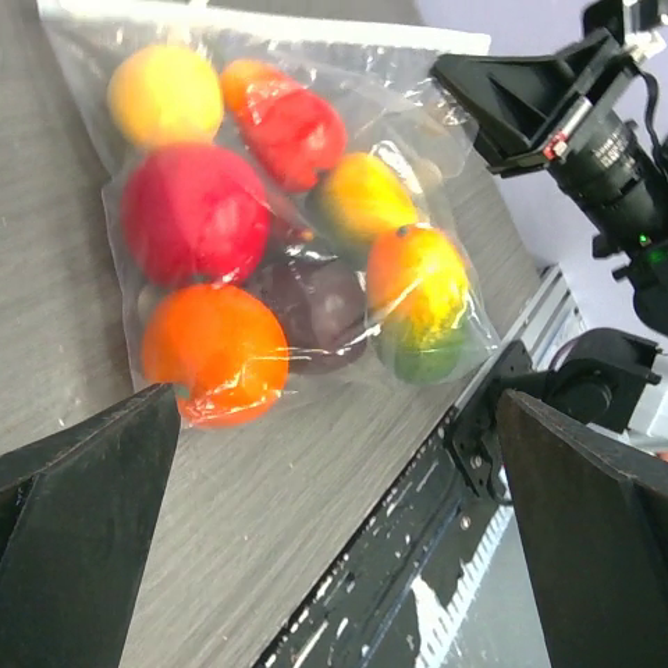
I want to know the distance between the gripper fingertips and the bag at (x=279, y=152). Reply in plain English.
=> About 0.210 meters.
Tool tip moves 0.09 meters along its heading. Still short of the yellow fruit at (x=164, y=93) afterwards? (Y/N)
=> Y
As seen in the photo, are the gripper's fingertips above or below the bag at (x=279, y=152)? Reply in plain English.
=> The gripper's fingertips appear below the bag at (x=279, y=152) in the photo.
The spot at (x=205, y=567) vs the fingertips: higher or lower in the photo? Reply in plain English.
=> The spot at (x=205, y=567) is lower in the photo.
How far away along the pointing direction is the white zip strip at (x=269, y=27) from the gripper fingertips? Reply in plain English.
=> Something like 0.273 meters.
